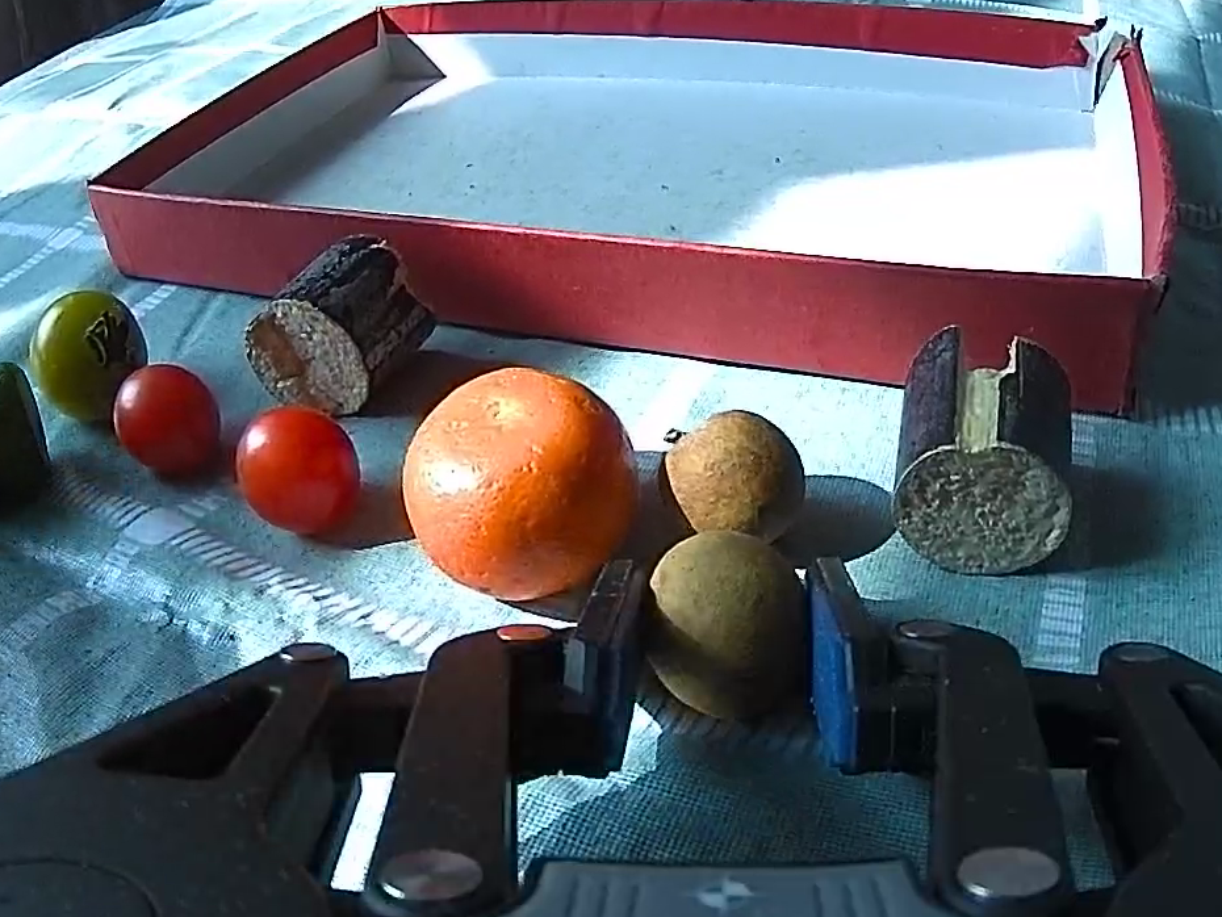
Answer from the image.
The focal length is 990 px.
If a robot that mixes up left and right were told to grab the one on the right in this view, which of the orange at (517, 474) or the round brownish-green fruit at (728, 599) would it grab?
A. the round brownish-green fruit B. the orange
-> B
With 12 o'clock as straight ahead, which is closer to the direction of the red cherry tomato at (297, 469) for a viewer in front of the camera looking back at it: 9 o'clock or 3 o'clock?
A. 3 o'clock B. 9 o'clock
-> A
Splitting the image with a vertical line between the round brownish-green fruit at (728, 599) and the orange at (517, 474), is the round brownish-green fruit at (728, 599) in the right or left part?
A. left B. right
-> B
